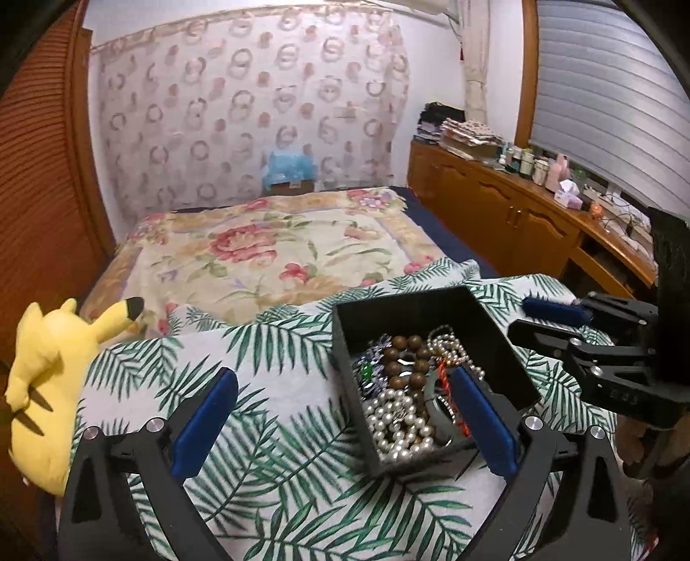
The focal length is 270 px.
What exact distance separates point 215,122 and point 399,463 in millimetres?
1984

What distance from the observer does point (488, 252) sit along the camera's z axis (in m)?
1.416

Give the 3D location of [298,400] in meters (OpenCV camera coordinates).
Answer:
(-0.038, 0.086, 0.201)

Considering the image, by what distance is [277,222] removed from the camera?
41.97 inches

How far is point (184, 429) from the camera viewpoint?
65 millimetres

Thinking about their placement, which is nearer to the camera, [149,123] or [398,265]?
[398,265]

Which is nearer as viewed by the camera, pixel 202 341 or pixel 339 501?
pixel 339 501

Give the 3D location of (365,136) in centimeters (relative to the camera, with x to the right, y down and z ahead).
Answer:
(15.2, -117.8, 173.9)

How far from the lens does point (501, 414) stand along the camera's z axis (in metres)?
0.072

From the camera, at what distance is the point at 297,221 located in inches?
42.22

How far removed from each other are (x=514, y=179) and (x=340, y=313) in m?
1.489

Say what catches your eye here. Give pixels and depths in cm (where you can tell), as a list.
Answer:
- black open box [345, 345]
- palm-leaf cloth [268, 432]: 17.8 cm
- white pearl strand [401, 427]
- floral bedspread [276, 246]: 92.1 cm
- yellow plush toy [48, 371]

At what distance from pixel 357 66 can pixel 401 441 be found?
210.5cm

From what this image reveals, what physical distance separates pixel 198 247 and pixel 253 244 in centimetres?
23.7

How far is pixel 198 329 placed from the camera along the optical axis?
52.0 centimetres

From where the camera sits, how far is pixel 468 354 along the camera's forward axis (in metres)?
0.230

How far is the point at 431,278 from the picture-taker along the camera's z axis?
639 millimetres

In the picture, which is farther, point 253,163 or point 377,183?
point 377,183
